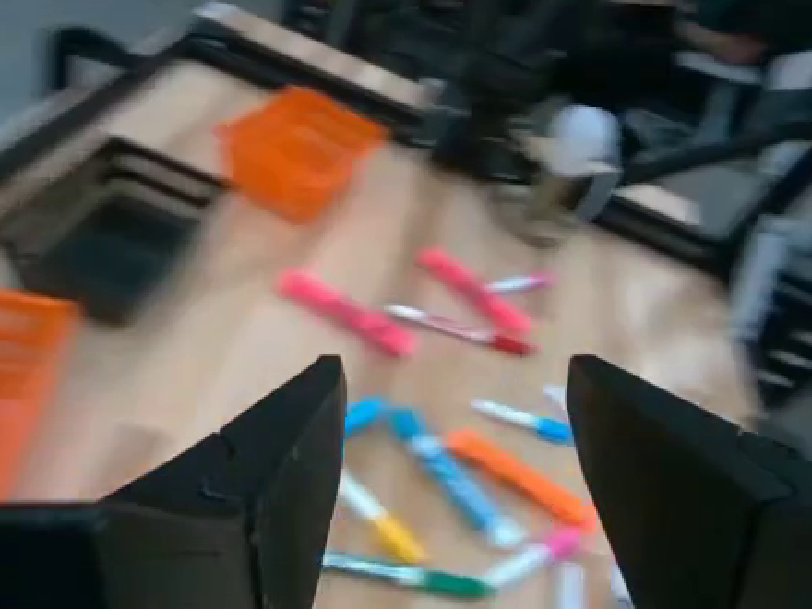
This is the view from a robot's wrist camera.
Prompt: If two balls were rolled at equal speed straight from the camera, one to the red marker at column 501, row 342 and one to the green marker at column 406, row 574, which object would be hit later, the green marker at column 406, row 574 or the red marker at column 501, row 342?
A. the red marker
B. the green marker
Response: A.

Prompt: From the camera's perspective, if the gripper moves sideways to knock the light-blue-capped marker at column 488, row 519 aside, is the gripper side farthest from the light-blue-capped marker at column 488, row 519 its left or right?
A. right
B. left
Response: B.

